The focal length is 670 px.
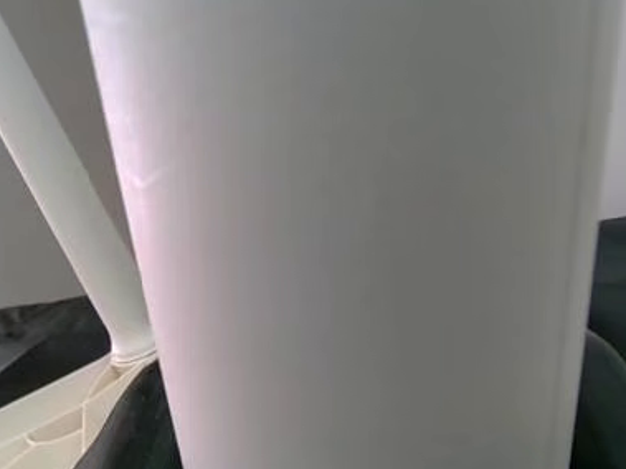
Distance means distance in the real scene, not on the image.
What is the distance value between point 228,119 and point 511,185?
0.02m

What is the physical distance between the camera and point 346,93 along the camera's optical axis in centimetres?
5.2

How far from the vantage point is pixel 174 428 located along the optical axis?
6.5cm

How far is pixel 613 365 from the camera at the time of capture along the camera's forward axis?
6.9 centimetres

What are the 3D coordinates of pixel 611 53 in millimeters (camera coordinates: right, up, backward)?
(25, 15, -58)

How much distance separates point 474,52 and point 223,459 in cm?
3.8

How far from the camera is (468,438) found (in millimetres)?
53

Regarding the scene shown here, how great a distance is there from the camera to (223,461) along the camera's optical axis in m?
0.06

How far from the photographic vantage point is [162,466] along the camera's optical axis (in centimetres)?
6.0

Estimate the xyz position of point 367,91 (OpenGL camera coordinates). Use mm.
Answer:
(4, 11, -52)

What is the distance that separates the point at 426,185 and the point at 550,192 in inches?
0.45

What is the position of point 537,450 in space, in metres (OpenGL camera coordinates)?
(0.019, -0.018, -0.055)

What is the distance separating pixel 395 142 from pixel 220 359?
0.02 metres

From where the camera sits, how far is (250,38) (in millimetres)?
52

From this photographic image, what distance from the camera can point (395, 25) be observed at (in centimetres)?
5.0

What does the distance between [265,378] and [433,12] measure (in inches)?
1.20

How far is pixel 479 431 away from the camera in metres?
0.05

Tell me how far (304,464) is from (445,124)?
0.096ft
